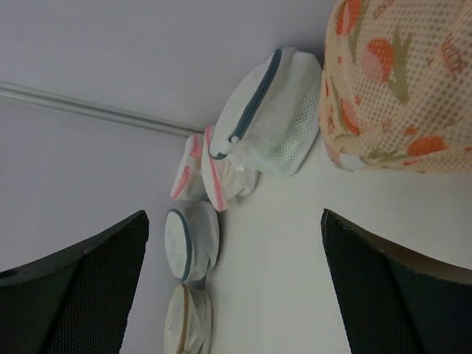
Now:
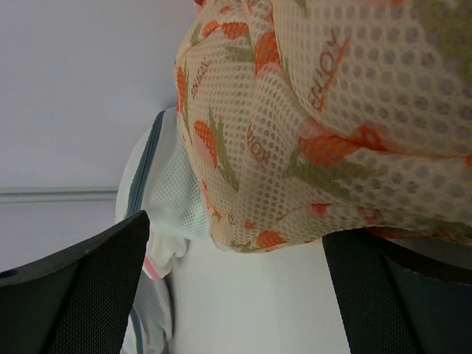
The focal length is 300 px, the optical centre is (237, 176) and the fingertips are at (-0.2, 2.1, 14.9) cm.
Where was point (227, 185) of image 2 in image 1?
[393, 97]
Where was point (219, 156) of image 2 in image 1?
[394, 70]
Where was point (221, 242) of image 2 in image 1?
[357, 154]
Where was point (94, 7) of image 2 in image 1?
out of view
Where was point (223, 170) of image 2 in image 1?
[394, 83]
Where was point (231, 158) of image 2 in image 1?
[410, 71]
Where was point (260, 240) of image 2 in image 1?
[413, 147]
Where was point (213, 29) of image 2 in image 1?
out of view
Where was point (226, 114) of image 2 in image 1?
[419, 31]
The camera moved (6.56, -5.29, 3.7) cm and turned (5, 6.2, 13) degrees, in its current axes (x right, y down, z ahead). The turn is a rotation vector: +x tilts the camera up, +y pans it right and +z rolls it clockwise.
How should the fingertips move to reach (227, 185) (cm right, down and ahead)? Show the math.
Match in image 1: (393, 97)
Lens distortion: small
With the camera's turn undone = (393, 97) rotated by (-5, -6.2, -13) degrees = (334, 100)
Parallax in x = 334 - 227 = 107 px
Pixels from centre = 334 - 237 = 97 px
Depth = (focal length * move right - pixels from centre * move ahead) / parallax = (300 * 6.56 - 97 * 3.7) / 107 = (1968 - 358.9) / 107 = 1609.1 / 107 = 15.0 cm
Right of the camera = (x - centre x) * depth / focal length = (227 - 237) * 15.0 / 300 = -0.5 cm
Down from the camera = (y - centre y) * depth / focal length = (185 - 176) * 15.0 / 300 = 0.5 cm
From the fingertips = (right, down, depth) - fingertips = (-0.5, 0.5, 15.0) - (-0.2, 2.1, 14.9) = (-0.3, -1.6, 0.1) cm
Between the fingers? maybe
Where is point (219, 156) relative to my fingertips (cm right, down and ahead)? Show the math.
Match in image 1: (394, 70)
Lens distortion: small
With the camera's turn undone = (394, 70) rotated by (-5, -6.2, -13) degrees = (329, 76)
Parallax in x = 329 - 219 = 110 px
Pixels from centre = 329 - 237 = 92 px
Depth = (focal length * move right - pixels from centre * move ahead) / parallax = (300 * 6.56 - 92 * 3.7) / 110 = (1968 - 340.4) / 110 = 1627.6 / 110 = 14.8 cm
Right of the camera = (x - centre x) * depth / focal length = (219 - 237) * 14.8 / 300 = -0.9 cm
Down from the camera = (y - centre y) * depth / focal length = (156 - 176) * 14.8 / 300 = -1.0 cm
From the fingertips = (right, down, depth) - fingertips = (-0.9, -1.0, 14.8) - (-0.2, 2.1, 14.9) = (-0.7, -3.1, -0.1) cm
Between the fingers? no
